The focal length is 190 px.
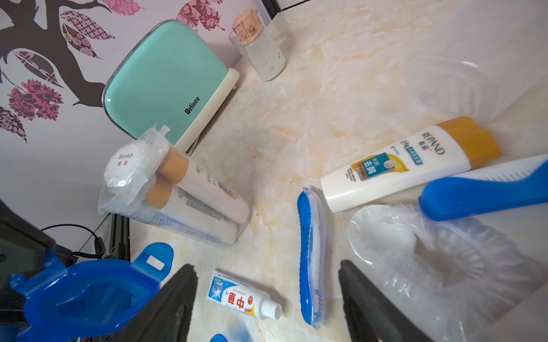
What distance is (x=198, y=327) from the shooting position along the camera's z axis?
0.693 feet

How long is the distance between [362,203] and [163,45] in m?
0.436

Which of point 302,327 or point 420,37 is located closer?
point 302,327

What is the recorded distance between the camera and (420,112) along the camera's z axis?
18.9 cm

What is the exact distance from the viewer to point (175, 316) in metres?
0.072

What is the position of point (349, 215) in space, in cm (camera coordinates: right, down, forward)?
(7.7, 4.5, 17.9)

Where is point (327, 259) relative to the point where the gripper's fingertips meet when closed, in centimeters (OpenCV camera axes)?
(5.3, 2.8, 7.6)

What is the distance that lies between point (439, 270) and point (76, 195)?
0.759 meters

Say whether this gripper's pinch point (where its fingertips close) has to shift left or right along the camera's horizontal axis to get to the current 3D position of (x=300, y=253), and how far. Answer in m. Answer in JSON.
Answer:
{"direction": "right", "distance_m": 0.031}

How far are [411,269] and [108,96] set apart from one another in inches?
19.23

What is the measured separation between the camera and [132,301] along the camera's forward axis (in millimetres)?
157

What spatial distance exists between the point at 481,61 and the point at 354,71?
0.127 metres

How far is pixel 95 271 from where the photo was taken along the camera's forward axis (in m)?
0.140

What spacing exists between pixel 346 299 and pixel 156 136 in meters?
0.179

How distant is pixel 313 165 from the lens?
0.231 meters

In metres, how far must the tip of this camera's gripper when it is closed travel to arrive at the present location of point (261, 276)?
0.119

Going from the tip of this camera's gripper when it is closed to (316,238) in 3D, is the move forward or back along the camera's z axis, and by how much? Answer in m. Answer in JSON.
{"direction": "forward", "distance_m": 0.077}

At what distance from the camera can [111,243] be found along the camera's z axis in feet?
1.503

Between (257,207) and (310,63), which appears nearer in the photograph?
(257,207)

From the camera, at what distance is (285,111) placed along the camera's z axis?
32.2 centimetres

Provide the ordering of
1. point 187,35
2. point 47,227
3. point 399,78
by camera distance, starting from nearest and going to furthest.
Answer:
point 399,78 < point 187,35 < point 47,227

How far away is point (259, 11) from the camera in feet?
2.090

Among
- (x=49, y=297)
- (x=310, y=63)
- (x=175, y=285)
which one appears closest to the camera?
(x=175, y=285)

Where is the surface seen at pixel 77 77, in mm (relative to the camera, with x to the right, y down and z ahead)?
(-459, -195, 464)

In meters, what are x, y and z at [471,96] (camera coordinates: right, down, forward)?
(0.181, -0.056, 0.170)

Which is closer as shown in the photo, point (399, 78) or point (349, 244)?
point (349, 244)

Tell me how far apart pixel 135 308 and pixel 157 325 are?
0.135 metres
